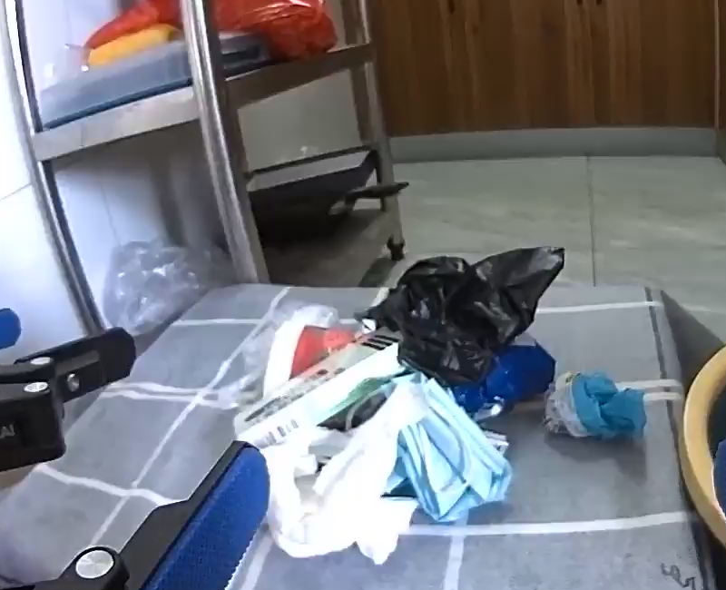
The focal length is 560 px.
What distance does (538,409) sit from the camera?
37.4cm

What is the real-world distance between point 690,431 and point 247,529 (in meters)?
0.270

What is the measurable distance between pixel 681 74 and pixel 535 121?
1.650 ft

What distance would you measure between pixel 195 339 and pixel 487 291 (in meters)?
0.340

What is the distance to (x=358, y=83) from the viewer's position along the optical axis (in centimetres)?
183.0

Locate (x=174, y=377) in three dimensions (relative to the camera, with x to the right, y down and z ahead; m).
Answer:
(-0.183, 0.077, 0.513)

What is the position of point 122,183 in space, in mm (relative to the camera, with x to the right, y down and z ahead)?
(-443, -192, 930)

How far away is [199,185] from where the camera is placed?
1.138 m

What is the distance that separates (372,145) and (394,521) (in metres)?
0.913

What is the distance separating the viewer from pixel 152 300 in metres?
0.882

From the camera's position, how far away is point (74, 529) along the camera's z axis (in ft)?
1.137

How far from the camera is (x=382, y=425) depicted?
0.958 ft

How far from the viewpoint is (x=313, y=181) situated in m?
1.050

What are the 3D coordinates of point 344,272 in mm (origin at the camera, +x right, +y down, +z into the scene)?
(-31, -37, 936)

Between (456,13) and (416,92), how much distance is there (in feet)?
0.983

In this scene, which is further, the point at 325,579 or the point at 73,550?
the point at 73,550

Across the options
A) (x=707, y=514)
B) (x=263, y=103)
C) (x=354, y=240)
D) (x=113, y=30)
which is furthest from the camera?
(x=263, y=103)

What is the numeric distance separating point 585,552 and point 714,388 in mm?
139

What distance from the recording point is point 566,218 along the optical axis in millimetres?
1257

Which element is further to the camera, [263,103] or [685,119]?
[685,119]

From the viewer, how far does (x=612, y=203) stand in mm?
1283

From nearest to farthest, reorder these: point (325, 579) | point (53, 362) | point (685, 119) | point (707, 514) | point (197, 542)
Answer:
point (197, 542) < point (53, 362) < point (707, 514) < point (325, 579) < point (685, 119)

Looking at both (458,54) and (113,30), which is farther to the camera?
(458,54)
